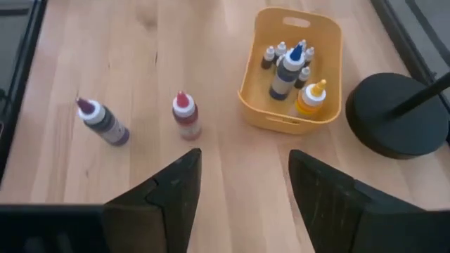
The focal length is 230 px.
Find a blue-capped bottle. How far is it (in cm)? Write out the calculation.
Pixel: (290, 67)
Endpoints: (278, 67), (297, 76)
Apparent span = sqrt((297 - 278)**2 + (76 - 67)**2) = 21 px
Real span ~ 3.2 cm
Distance = focal length * real span / apparent span = 230 * 3.2 / 21 = 35.0 cm
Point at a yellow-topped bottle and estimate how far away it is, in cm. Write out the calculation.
Pixel: (311, 95)
Endpoints: (298, 93), (321, 104)
Apparent span = sqrt((321 - 298)**2 + (104 - 93)**2) = 25 px
Real span ~ 3.5 cm
Distance = focal length * real span / apparent span = 230 * 3.5 / 25 = 32.2 cm
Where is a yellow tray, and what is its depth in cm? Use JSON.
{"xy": [283, 24], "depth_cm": 40.5}
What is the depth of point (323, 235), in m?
0.080
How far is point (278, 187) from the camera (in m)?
0.343
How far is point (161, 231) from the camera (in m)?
0.059
